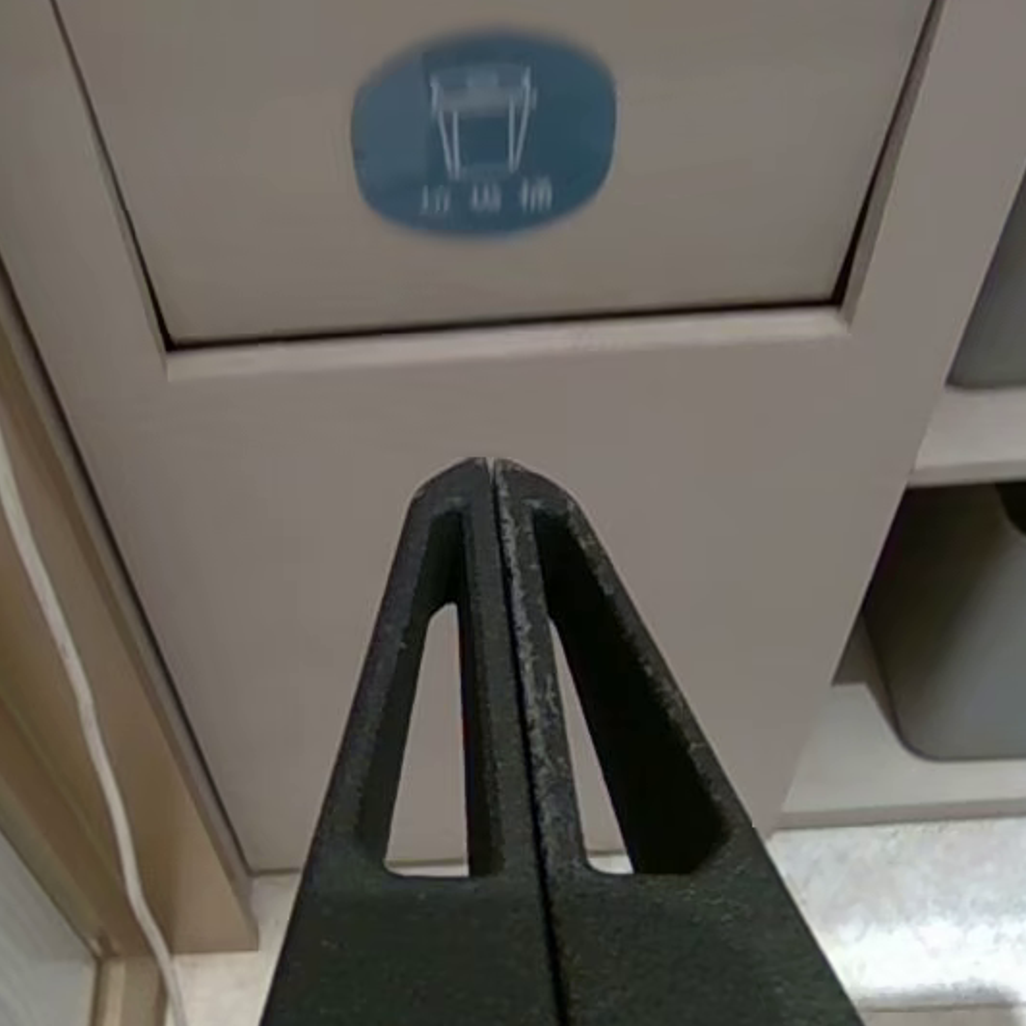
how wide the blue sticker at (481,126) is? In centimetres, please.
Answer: 10.1
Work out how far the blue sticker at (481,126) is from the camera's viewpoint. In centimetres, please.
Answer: 47.5
